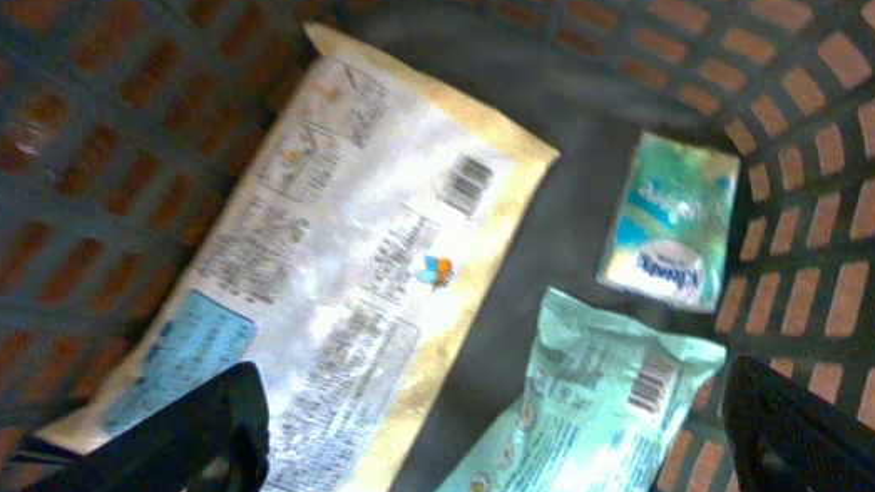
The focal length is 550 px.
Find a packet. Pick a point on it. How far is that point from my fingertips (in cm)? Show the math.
Where the fingertips would meet: at (493, 389), depth ≈ 9.5 cm
Packet: at (576, 444), depth ≈ 22.1 cm
Forward = object depth − fingertip depth = 22.1 − 9.5 = 12.6 cm
Right of the fingertips ≈ 3.3 cm
Down from the fingertips ≈ 6.7 cm
Straight-line distance = √(forward² + right² + down²) = √(12.6² + 3.3² + 6.7²) = 14.6 cm
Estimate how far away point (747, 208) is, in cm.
26.2
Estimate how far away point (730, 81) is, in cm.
25.0
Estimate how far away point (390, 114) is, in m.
0.245
